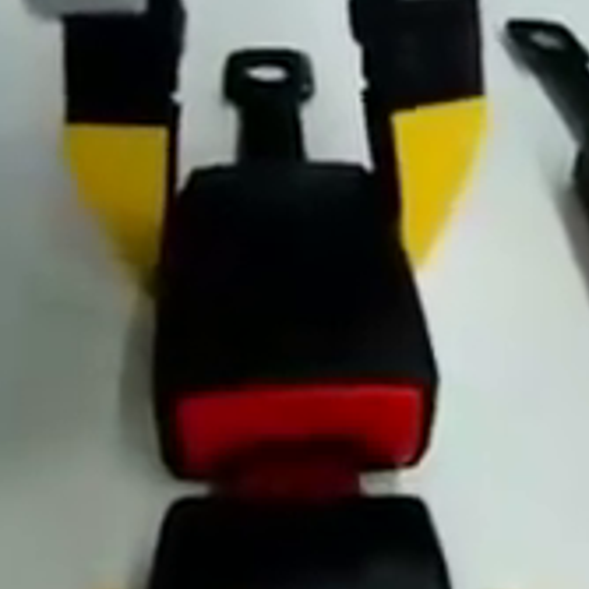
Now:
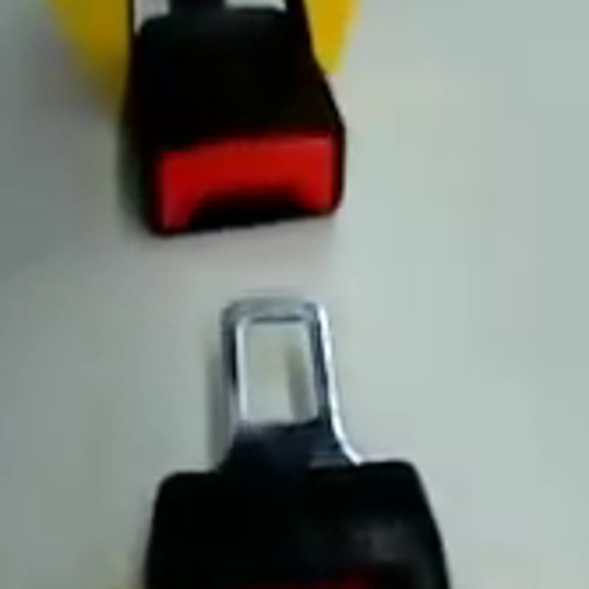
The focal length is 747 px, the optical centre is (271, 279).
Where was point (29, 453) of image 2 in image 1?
out of view
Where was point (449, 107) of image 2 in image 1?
out of view
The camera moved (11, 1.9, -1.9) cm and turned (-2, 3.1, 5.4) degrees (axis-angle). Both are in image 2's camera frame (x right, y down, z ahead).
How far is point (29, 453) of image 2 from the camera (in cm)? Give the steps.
Same point in image 1: out of view, so can't triangulate
Depth ≈ 14.9 cm
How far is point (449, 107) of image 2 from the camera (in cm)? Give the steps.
Same point in image 1: out of view, so can't triangulate
Depth ≈ 22.2 cm
